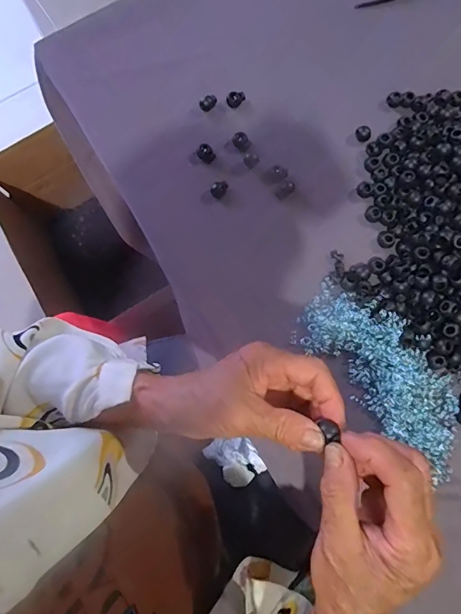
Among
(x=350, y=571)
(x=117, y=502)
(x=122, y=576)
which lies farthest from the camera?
(x=117, y=502)

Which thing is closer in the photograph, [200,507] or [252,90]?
[200,507]

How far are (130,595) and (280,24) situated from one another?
558 millimetres

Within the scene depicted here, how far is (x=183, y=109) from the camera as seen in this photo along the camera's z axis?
431 mm

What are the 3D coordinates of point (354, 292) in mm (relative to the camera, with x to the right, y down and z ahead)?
(117, -14, 387)

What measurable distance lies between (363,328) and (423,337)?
54mm

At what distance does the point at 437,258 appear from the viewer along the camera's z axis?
37.8 cm

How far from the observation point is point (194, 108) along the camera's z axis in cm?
43.1

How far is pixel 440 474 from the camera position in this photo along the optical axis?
1.206 feet

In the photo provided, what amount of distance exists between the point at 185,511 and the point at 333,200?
0.32 meters

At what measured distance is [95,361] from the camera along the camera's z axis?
0.32 m

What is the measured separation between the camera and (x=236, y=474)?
18.78 inches

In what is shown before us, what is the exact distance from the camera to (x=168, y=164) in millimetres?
433

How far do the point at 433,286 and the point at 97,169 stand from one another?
416mm

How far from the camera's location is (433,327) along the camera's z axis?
38.1 centimetres

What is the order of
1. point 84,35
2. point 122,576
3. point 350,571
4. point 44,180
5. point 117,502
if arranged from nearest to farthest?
point 350,571 < point 122,576 < point 117,502 < point 84,35 < point 44,180

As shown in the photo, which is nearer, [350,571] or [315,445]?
[350,571]

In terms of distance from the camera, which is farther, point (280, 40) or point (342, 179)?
point (280, 40)

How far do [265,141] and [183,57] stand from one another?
0.413ft

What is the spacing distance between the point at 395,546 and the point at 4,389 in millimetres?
274

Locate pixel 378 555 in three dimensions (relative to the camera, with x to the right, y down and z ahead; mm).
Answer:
(81, 135, 232)

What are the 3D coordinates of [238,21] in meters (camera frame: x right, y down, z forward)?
(0.009, -0.318, 0.447)

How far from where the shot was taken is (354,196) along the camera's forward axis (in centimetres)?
42.0
